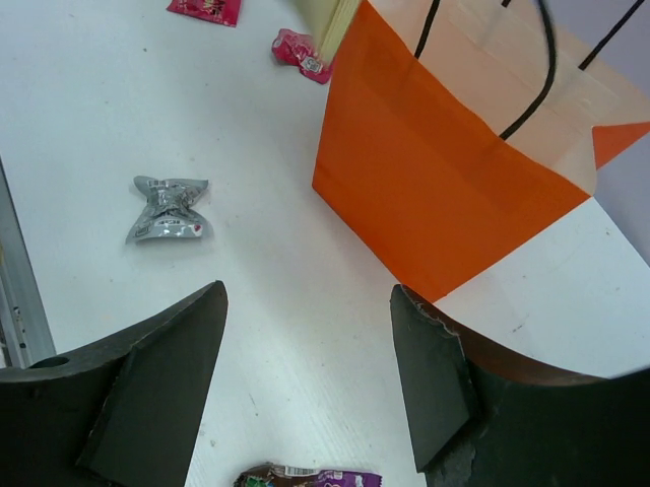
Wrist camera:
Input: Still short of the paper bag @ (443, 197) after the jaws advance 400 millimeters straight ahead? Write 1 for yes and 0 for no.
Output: 0
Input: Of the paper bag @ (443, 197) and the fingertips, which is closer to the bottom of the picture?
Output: the fingertips
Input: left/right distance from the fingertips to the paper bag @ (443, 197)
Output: 10 centimeters right
